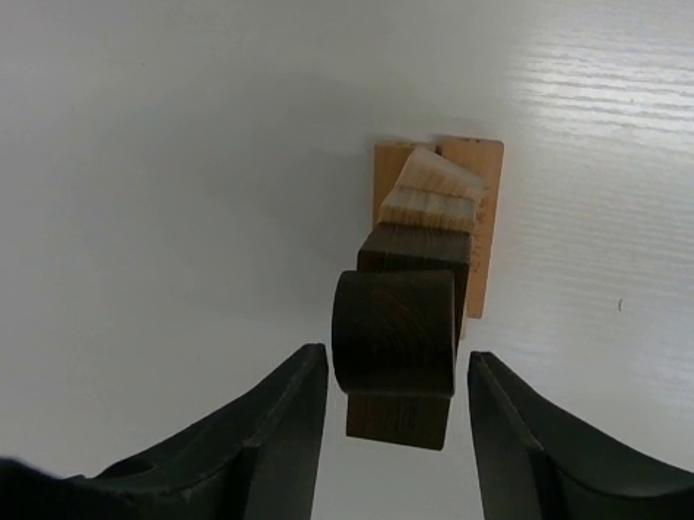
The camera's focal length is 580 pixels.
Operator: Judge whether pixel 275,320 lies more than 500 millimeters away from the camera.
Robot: no
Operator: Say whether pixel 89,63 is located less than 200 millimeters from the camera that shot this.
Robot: no
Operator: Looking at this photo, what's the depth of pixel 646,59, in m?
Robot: 0.213 meters
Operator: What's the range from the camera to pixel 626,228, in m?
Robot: 0.234 meters
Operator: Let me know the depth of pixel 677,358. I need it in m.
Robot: 0.246 meters
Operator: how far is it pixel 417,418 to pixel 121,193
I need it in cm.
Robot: 18.6 centimeters
